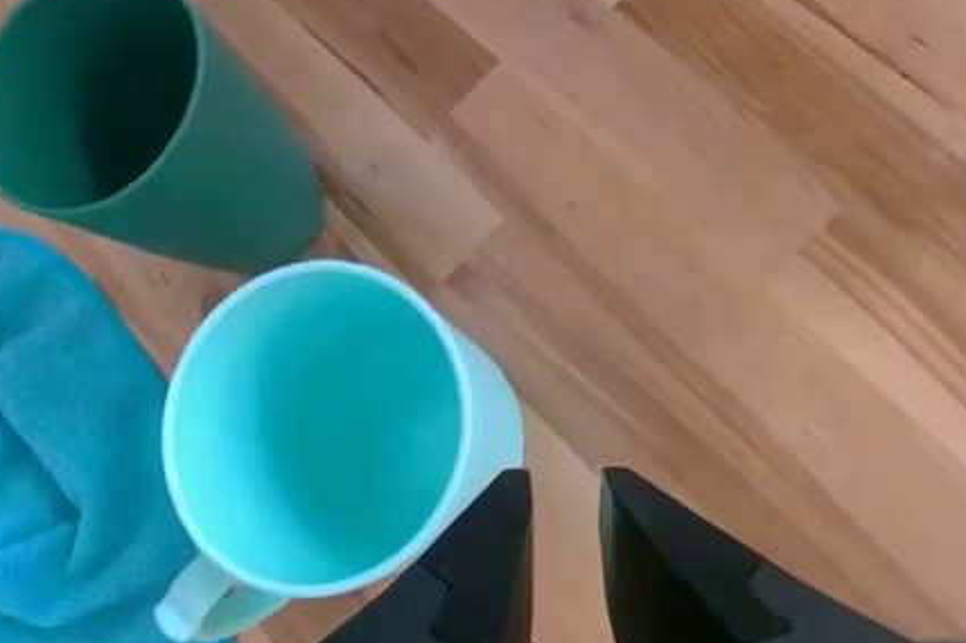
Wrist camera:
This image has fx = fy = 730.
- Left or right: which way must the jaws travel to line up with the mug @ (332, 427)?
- Left.
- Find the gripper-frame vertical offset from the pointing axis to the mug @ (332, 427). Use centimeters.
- Down by 5.7 cm.
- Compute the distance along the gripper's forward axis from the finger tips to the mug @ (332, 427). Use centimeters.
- 14.9 cm.
